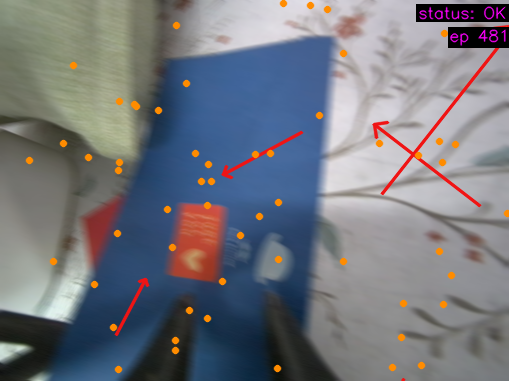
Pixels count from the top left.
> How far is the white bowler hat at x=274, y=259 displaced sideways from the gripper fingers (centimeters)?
right by 2.2 centimeters
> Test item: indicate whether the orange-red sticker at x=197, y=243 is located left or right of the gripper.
left
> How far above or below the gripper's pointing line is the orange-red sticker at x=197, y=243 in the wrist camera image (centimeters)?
up by 0.5 centimeters
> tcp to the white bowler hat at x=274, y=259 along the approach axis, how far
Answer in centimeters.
approx. 1.6 centimeters
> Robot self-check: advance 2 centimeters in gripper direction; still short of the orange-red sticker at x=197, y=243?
yes
